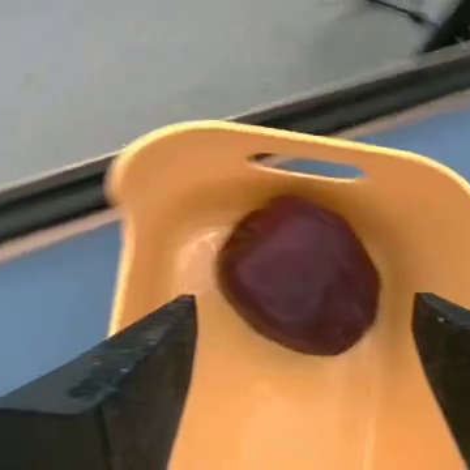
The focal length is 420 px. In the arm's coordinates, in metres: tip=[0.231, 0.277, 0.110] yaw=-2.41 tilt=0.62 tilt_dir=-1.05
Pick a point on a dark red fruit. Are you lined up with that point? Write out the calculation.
Dark red fruit: pixel (300, 289)
Where the gripper would land if lowered straight down: (277, 326)
Gap right in the picture ≈ 0.010 m
Gap up in the picture ≈ 0.014 m
Picture right, in the arm's axes = (cos(yaw), sin(yaw)) = (cos(-2.41), sin(-2.41)) = (-0.744, -0.668)
Picture up, in the arm's axes = (-sin(yaw), cos(yaw)) = (0.668, -0.744)
Move = gap right · picture right + gap up · picture up = 0.010 · (-0.744, -0.668) + 0.014 · (0.668, -0.744) = (0.002, -0.017) m
Target = tip + move = (0.231, 0.277) + (0.002, -0.017) = (0.233, 0.260) m
Length of the move = √(0.002² + (-0.017)²) = 0.017 m
Lined up (within 0.02 m)? 0.017 < 0.02, so yes
